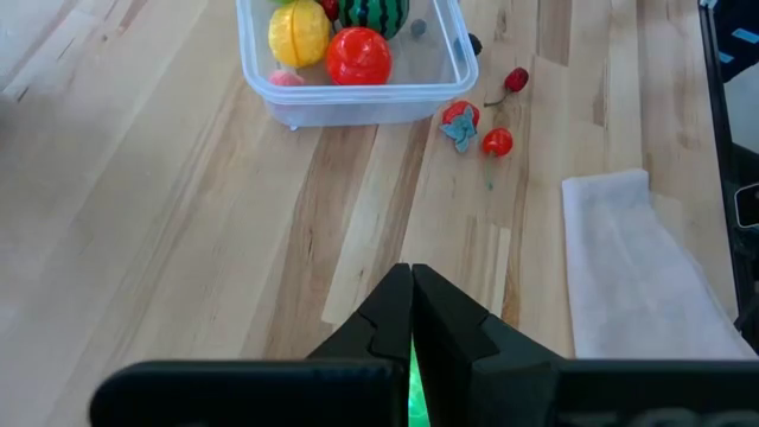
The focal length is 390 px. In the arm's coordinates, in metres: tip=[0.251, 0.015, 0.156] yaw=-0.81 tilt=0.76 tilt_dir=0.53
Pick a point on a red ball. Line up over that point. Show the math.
Red ball: at (359, 58)
Where the gripper would land: (347, 336)
Error right in the picture ≈ -0.002 m
Error up in the picture ≈ 0.206 m
Picture right, in the arm's axes = (cos(yaw), sin(yaw)) = (cos(-0.81), sin(-0.81)) = (0.689, -0.724)
Picture up, in the arm's axes = (-sin(yaw), cos(yaw)) = (0.724, 0.689)
Move = error right · picture right + error up · picture up = -0.002 · (0.689, -0.724) + 0.206 · (0.724, 0.689) = (0.148, 0.143) m
New position = tip + move = (0.251, 0.015) + (0.148, 0.143) = (0.399, 0.158) m
Length of the move = √(0.148² + 0.143²) = 0.206 m
Lined up to begin with (within 0.02 m)? 0.206 ≥ 0.02, so no
